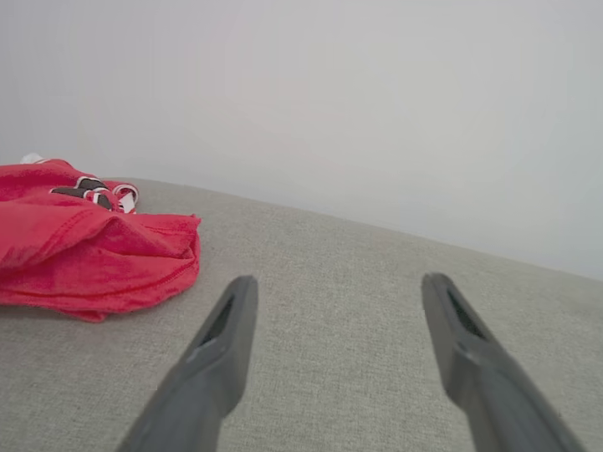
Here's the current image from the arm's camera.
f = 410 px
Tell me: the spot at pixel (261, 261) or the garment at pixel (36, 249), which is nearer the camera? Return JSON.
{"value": "garment at pixel (36, 249)"}
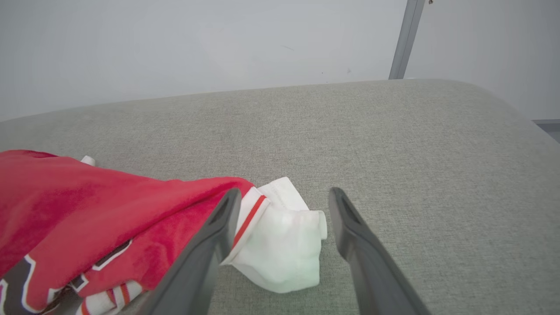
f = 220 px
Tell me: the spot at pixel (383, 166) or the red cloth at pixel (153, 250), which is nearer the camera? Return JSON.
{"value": "red cloth at pixel (153, 250)"}
